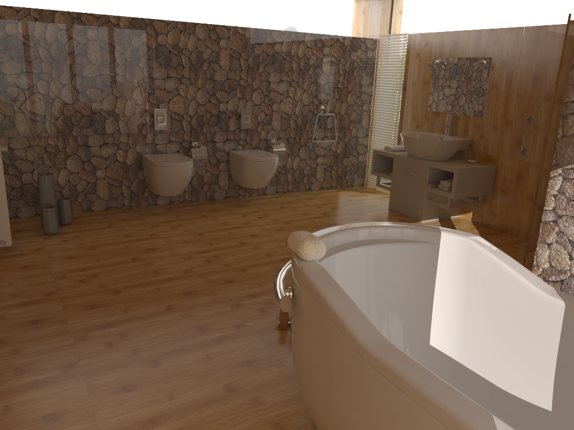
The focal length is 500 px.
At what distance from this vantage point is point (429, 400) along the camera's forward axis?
45.6 inches

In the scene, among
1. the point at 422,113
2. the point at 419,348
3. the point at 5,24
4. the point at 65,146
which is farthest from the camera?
the point at 422,113

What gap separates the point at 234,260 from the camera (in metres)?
3.55

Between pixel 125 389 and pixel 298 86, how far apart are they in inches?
154

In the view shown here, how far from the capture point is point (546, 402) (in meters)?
1.73

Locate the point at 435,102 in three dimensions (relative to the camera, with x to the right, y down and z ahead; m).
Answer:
(1.50, -1.14, 5.04)

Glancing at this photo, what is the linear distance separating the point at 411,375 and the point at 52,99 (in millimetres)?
3952

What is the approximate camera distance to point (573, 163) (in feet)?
8.66

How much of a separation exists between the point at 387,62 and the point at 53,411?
4891 millimetres

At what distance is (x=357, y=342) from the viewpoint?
4.54 feet

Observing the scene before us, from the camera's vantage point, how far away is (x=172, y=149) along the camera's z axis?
15.7ft

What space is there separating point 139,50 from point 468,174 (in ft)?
10.2

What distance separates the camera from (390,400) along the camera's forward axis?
1.28 meters

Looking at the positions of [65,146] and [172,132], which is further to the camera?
[172,132]

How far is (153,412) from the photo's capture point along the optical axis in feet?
6.39

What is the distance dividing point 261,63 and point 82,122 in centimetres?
182

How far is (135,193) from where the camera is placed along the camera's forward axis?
472 cm

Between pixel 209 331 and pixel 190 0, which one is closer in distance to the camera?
pixel 209 331

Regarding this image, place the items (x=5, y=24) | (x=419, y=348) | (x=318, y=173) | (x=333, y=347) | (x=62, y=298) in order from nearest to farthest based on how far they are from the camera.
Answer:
(x=333, y=347) < (x=419, y=348) < (x=62, y=298) < (x=5, y=24) < (x=318, y=173)

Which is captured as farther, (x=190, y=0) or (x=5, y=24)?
(x=190, y=0)

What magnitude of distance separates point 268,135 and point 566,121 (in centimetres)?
313

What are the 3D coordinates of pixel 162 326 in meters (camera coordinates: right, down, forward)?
(-0.65, 0.58, 2.61)

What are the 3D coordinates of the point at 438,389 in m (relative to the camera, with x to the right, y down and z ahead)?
(0.36, 0.42, 1.18)
